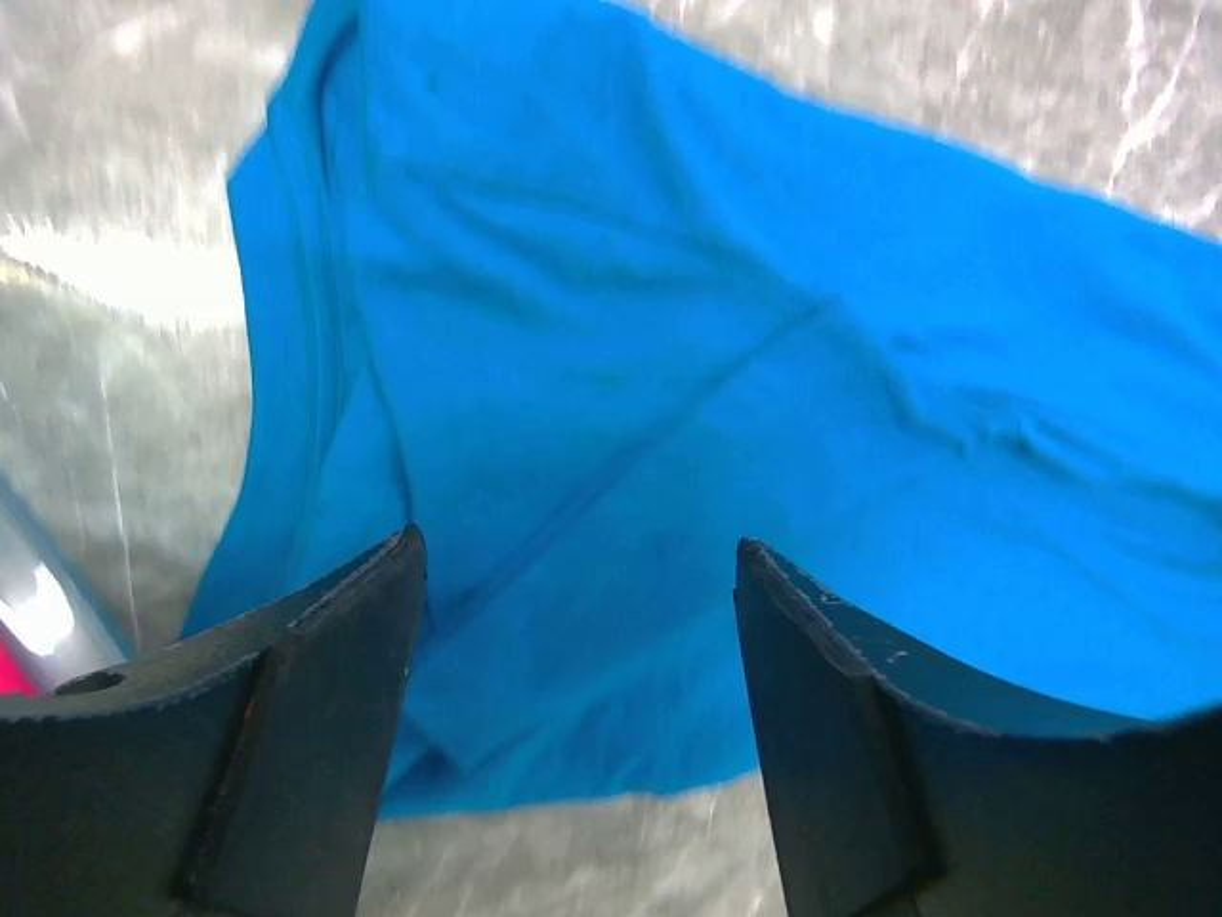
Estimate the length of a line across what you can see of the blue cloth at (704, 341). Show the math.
Physical span ≈ 20.8 cm
Endpoints: (704, 52), (704, 782)
Span in pixels = 782 - 52 = 730 px
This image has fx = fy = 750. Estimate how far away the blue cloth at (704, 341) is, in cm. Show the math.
Depth = focal length * physical span / span in pixels = 750 * 20.8 / 730 = 21.4 cm
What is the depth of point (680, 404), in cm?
21.2
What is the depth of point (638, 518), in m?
0.210
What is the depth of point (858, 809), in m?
0.077
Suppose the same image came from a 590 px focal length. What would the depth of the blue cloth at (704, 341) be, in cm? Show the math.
Depth = focal length * physical span / span in pixels = 590 * 20.8 / 730 = 16.8 cm
